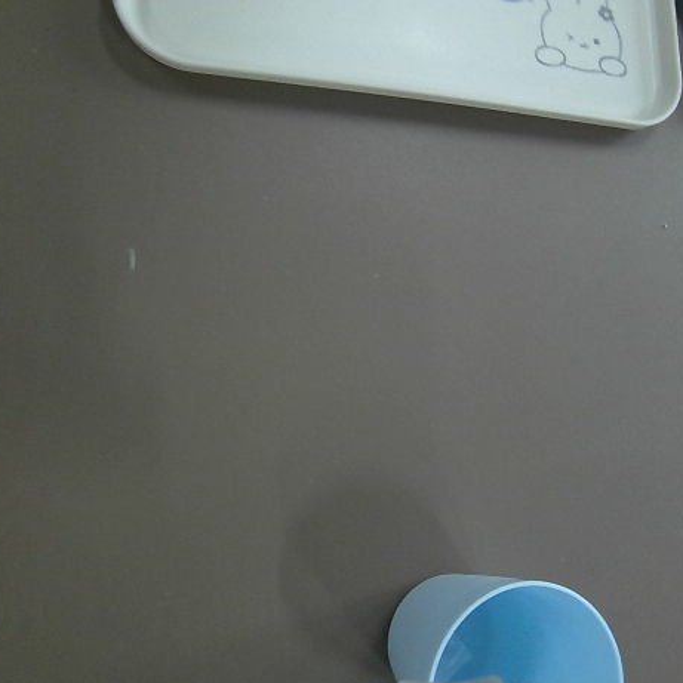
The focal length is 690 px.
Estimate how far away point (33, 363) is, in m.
0.28
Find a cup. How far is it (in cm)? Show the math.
Pixel: (538, 652)
Edges: (388, 629), (620, 653)
Apparent span = sqrt((620 - 388)**2 + (653 - 629)**2) = 233 px
Physical span ~ 9.7 cm
Depth = focal length * physical span / apparent span = 690 * 9.7 / 233 = 28.7 cm
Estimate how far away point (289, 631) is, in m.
0.30
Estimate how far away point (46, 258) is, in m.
0.29
